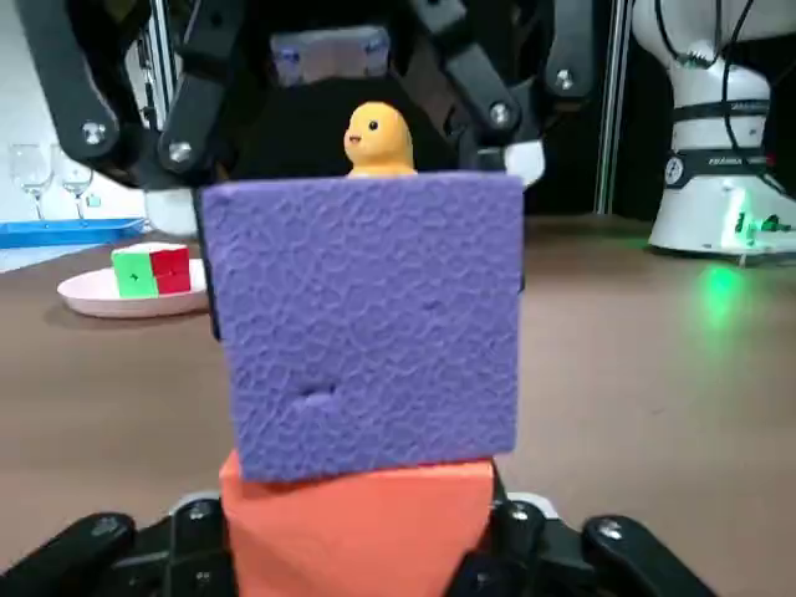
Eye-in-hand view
How far is the purple block near (366, 292) displaced vertically from the end effector's aim, in the end effector frame (centimeters)? Answer: up: 6.1 cm
Work out how far the purple block near (366, 292) is from the camera's viewpoint. [centimeters] Answer: approximately 8.4 cm
gap between jaw tips and the orange block near (386, 534) (centimeters)? Answer: approximately 5.9 cm
